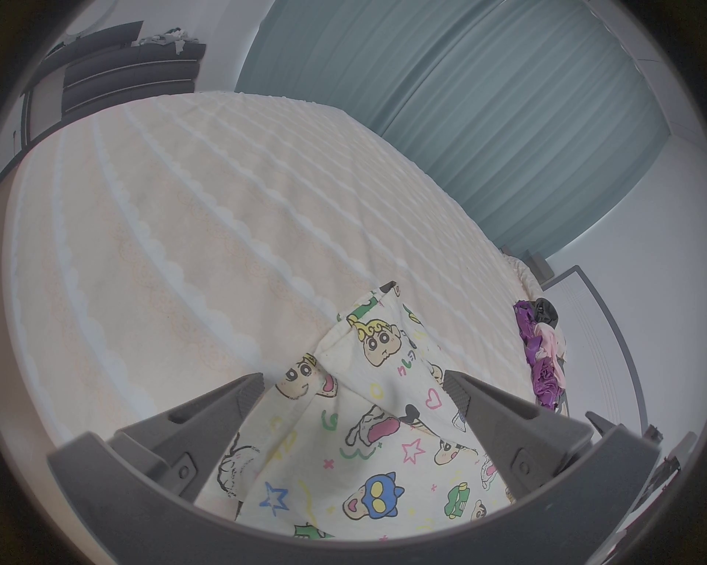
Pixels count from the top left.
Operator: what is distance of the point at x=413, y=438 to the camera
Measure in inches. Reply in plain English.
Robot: The estimated depth of the point at x=413, y=438 from the camera is 5 inches.
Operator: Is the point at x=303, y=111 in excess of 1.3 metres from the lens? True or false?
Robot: false
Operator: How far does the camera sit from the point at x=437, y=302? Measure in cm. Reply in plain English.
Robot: Measured from the camera, the point at x=437, y=302 is 29 centimetres away.
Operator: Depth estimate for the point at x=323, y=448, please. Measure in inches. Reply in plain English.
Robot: The z-distance from the camera to the point at x=323, y=448 is 4 inches.
